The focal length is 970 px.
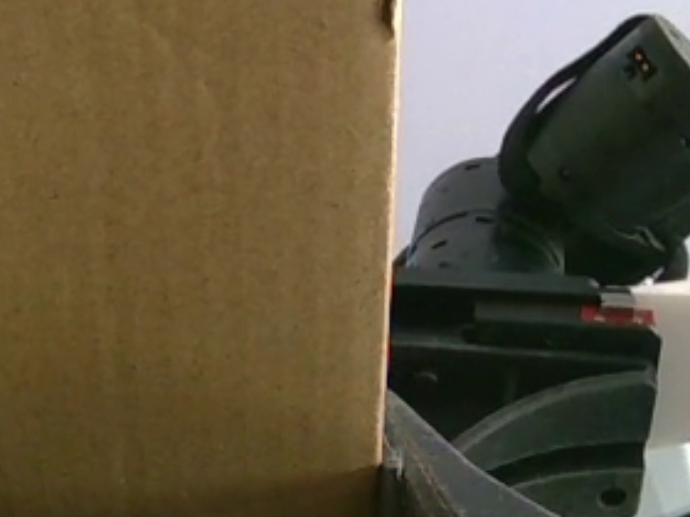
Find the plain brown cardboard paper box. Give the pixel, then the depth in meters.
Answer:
(119, 176), 0.090 meters

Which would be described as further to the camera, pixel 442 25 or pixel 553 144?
pixel 442 25

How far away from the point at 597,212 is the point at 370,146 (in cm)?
25.6

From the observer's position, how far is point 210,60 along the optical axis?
8.7 centimetres

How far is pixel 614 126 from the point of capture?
0.323 meters

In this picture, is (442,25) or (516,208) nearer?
(516,208)

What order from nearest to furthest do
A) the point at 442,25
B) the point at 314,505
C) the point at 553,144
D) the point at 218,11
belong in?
the point at 218,11 → the point at 314,505 → the point at 553,144 → the point at 442,25

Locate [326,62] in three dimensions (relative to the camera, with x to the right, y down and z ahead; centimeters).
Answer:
(-0.2, -1.8, 8.9)

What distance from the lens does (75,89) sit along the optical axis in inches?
3.39

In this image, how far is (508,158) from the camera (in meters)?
0.353

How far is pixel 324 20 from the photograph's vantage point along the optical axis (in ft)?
0.285

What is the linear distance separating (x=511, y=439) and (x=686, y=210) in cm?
12.3

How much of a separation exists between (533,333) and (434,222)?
8.5 centimetres

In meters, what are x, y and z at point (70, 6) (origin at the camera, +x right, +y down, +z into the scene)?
(-0.024, -0.022, 0.083)

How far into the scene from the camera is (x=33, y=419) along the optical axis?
0.099m

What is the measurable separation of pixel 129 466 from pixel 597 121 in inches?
10.07

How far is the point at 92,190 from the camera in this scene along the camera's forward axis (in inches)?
3.55

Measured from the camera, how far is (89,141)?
8.8cm
